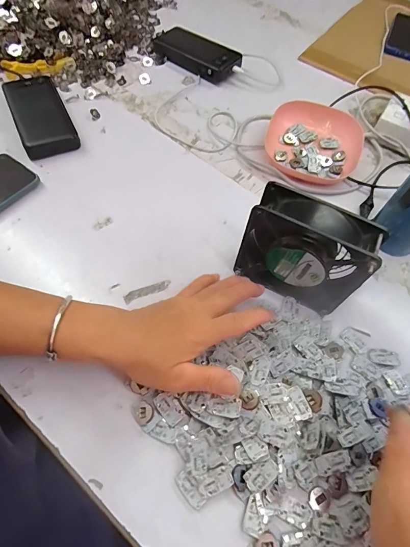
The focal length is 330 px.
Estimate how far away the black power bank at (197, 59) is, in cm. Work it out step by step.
Opposite edges: (154, 38), (232, 72)
Physical size ~ 15.5 cm
Apparent size = sqrt((232 - 154)**2 + (72 - 38)**2) = 85 px
Distance = focal length * physical size / apparent size = 330 * 15.5 / 85 = 60.2 cm
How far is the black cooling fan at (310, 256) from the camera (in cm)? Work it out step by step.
Opposite edges: (250, 210), (375, 272)
Physical size ~ 14.3 cm
Apparent size = sqrt((375 - 250)**2 + (272 - 210)**2) = 140 px
Distance = focal length * physical size / apparent size = 330 * 14.3 / 140 = 33.7 cm
